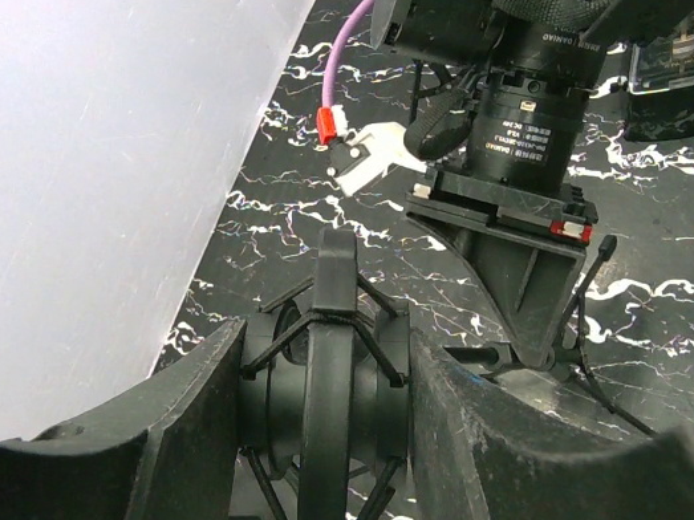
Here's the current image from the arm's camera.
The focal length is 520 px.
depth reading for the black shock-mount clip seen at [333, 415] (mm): 115
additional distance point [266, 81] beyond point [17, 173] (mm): 259
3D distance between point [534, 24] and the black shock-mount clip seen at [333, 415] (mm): 226
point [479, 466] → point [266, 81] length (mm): 805
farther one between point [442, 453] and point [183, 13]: point [183, 13]
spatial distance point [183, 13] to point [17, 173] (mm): 294
